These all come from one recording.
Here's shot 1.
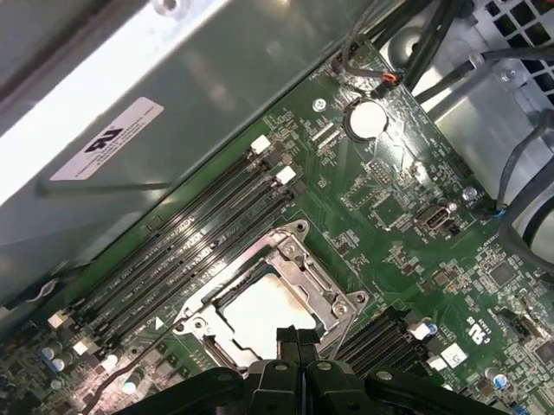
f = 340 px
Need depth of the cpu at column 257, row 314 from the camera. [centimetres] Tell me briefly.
I'd say 19.9 centimeters.
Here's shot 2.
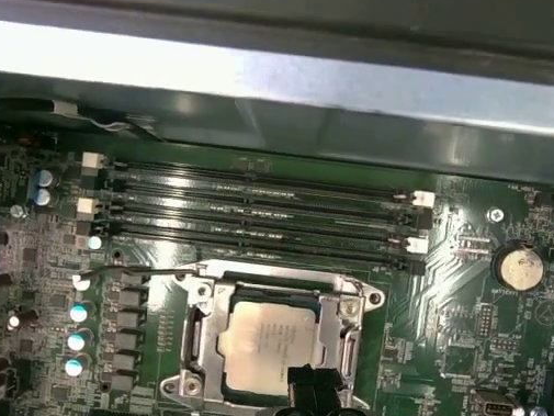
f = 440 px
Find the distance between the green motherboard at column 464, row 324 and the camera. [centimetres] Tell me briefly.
Estimated at 20.9 centimeters.
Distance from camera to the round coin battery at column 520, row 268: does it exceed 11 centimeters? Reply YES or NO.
YES.
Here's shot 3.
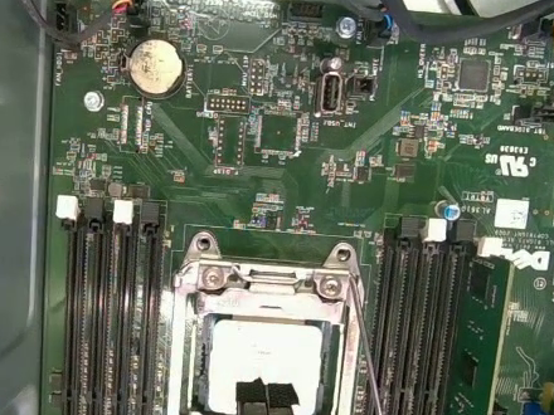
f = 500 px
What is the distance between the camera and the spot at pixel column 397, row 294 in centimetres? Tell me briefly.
Roughly 20.7 centimeters.
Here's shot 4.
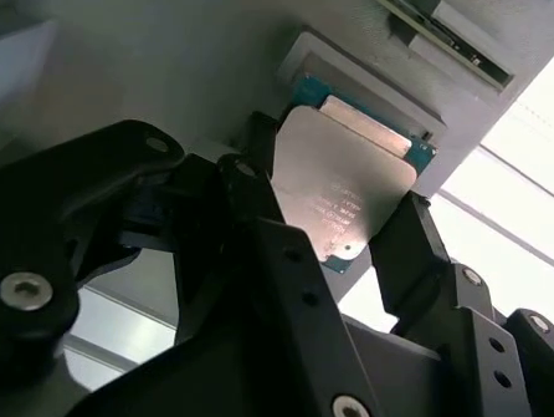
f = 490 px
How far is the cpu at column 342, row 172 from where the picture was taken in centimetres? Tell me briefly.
14.0 centimeters, roughly.
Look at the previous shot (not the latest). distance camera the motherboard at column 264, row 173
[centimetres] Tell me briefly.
It's roughly 19.9 centimeters from the lens.
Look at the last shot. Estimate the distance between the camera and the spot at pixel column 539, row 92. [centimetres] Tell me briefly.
It's roughly 16.9 centimeters from the lens.
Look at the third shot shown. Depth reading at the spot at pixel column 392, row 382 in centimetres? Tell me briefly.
I'd say 21.0 centimeters.
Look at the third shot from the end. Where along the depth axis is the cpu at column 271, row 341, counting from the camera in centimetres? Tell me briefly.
About 20.4 centimeters.
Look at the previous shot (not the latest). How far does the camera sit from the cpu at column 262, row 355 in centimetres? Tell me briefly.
Roughly 19.8 centimeters.
